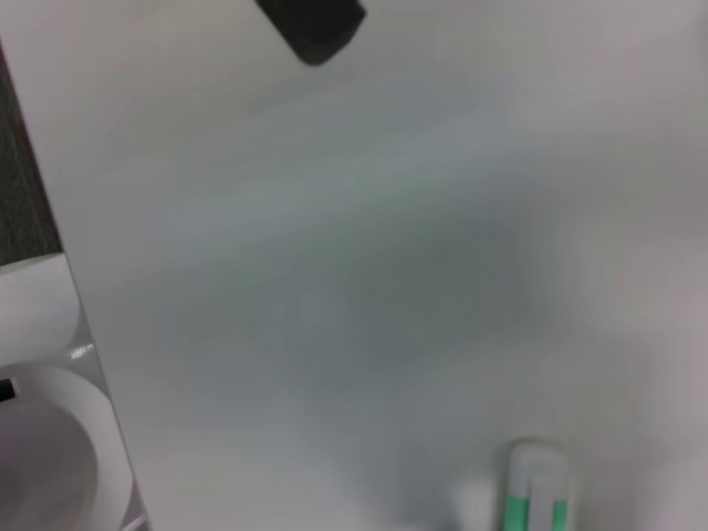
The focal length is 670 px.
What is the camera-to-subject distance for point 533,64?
0.19 metres

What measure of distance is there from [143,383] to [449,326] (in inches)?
3.54

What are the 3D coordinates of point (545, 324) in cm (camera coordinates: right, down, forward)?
(5.1, 1.6, 18.5)

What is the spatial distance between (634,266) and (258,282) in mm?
104

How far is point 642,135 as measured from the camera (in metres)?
0.18

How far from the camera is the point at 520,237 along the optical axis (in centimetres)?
18.5

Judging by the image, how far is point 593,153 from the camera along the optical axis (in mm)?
184

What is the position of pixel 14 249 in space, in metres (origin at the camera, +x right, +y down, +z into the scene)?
(-0.517, -0.026, 1.009)

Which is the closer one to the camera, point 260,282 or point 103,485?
point 260,282

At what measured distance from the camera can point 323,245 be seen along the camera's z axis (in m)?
0.19

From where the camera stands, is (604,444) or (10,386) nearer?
(604,444)

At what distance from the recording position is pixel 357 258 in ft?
0.62

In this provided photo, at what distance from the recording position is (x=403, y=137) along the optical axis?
0.19 m

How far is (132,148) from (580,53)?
129mm

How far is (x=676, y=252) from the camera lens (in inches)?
7.16

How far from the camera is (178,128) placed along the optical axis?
0.640 ft

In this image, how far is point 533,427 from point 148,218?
12.4 centimetres

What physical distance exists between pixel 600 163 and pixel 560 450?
0.08m

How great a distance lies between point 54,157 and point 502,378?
0.474 feet

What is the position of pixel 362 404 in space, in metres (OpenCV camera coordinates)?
(0.000, 0.039, 0.189)
